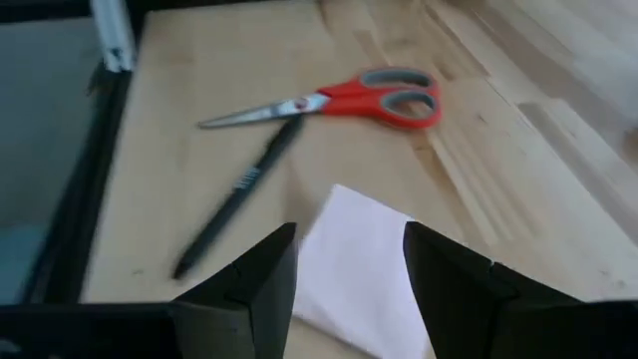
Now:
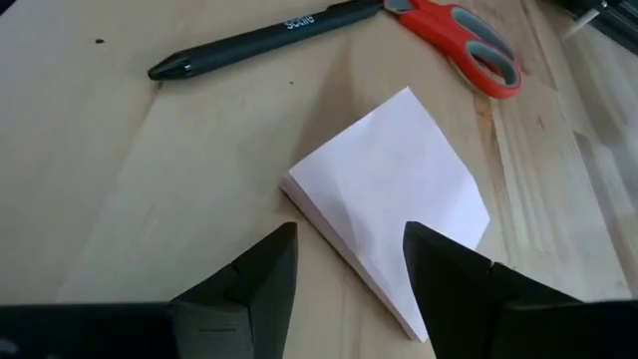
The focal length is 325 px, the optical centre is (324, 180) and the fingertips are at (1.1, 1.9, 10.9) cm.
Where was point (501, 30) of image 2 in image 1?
[415, 55]
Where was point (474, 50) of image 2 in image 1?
[389, 102]
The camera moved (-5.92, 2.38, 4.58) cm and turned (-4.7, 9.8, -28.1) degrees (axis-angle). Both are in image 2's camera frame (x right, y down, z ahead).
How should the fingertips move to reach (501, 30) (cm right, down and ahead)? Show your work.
Match in image 1: (415, 55)
Lens distortion: small
With the camera's turn undone = (415, 55) rotated by (4.7, -9.8, 28.1) degrees = (414, 75)
Disparity in x = 414 - 501 = -87 px
Pixels from centre = 414 - 324 = 90 px
Depth = (focal length · move right - pixels from centre · move ahead) / disparity = (325 · (-5.92) - 90 · 4.58) / (-87) = (-1924 - 412.2) / (-87) = -2336.2 / (-87) = 26.9 cm
Right of the camera ≈ 14.9 cm
Down from the camera ≈ -12.5 cm
From the fingertips = (right, down, depth) - fingertips = (14.9, -12.5, 26.9) - (1.1, 1.9, 10.9) = (13.8, -14.4, 16.0) cm
Is that point where the fingertips would close? no
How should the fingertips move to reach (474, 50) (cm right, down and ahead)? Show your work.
Match in image 1: (389, 102)
Lens distortion: small
With the camera's turn undone = (389, 102) rotated by (4.7, -9.8, 28.1) degrees = (370, 103)
Disparity in x = 370 - 474 = -104 px
Pixels from centre = 370 - 324 = 46 px
Depth = (focal length · move right - pixels from centre · move ahead) / disparity = (325 · (-5.92) - 46 · 4.58) / (-104) = (-1924 - 210.68) / (-104) = -2134.68 / (-104) = 20.5 cm
Right of the camera = (x - centre x) · depth / focal length = (474 - 324) · 20.5 / 325 = 9.5 cm
Down from the camera = (y - centre y) · depth / focal length = (50 - 180) · 20.5 / 325 = -8.2 cm
From the fingertips = (right, down, depth) - fingertips = (9.5, -8.2, 20.5) - (1.1, 1.9, 10.9) = (8.4, -10.1, 9.6) cm
Is that point where the fingertips would close? no
